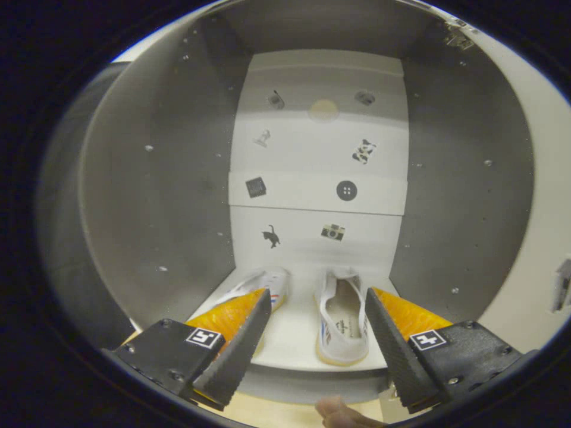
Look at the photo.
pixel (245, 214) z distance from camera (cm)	38.7
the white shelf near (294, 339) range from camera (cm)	19.9
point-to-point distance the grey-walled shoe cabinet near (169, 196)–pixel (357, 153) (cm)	32.1
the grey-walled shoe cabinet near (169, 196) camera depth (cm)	22.7
